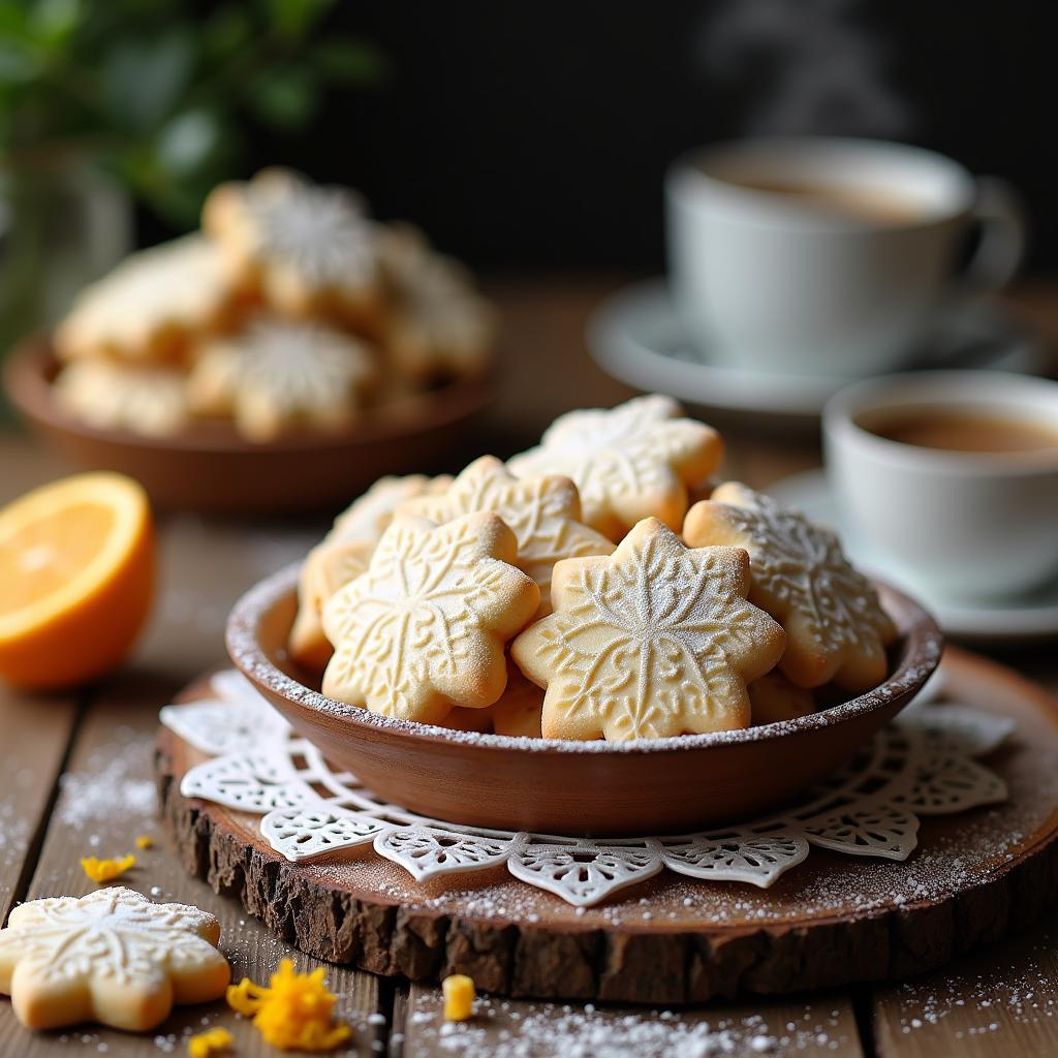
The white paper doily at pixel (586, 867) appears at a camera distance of 55 centimetres.
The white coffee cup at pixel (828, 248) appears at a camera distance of 88 centimetres.
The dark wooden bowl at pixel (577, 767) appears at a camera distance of 54 centimetres.
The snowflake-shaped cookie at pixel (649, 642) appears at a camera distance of 55 centimetres.
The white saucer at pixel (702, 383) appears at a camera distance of 89 centimetres.
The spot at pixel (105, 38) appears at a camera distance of 98 centimetres.
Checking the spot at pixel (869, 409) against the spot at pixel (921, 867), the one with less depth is the spot at pixel (921, 867).
